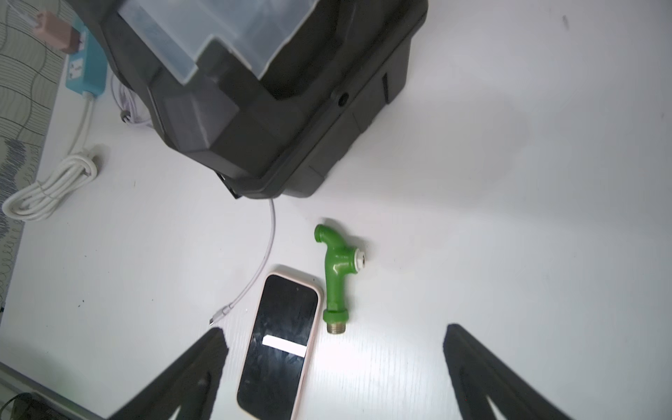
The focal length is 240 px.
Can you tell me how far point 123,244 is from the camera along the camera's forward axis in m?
0.370

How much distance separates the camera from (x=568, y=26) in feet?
0.779

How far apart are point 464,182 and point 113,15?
12.09 inches

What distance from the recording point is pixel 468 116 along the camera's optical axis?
25.2cm

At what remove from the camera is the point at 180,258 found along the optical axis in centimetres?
33.4

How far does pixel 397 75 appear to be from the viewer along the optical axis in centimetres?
23.7

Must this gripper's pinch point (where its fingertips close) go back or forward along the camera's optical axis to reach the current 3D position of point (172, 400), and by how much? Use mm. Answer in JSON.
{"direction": "back", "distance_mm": 29}

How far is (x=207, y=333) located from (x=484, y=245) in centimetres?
24.5

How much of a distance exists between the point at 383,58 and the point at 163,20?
0.468 ft

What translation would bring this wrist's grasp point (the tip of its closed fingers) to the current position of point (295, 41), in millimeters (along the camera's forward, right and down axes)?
(35, -21, -135)

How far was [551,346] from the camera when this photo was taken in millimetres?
210

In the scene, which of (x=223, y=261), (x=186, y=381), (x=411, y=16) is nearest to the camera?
(x=186, y=381)

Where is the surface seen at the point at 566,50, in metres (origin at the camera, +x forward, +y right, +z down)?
(0.235, 0.234, -0.146)

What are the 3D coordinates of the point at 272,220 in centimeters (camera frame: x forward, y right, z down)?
(30.1, -7.7, 1.7)

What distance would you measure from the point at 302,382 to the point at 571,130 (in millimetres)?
365

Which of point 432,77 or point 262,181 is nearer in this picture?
point 262,181

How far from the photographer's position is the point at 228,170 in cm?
16.3

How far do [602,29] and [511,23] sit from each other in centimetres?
7.8

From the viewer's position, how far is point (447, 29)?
271 millimetres

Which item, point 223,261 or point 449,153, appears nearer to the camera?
point 449,153

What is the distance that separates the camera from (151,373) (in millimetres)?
321

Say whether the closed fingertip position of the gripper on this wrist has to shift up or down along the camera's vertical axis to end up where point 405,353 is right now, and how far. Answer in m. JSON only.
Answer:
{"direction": "down", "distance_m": 0.089}

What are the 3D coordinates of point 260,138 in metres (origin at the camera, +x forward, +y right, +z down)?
(0.153, -0.047, -0.041)

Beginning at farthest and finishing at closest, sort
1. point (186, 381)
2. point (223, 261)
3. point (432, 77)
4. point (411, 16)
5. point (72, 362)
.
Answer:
point (72, 362)
point (223, 261)
point (432, 77)
point (411, 16)
point (186, 381)

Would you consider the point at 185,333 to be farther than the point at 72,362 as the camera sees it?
No

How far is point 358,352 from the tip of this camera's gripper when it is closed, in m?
0.185

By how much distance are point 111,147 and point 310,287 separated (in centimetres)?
42.9
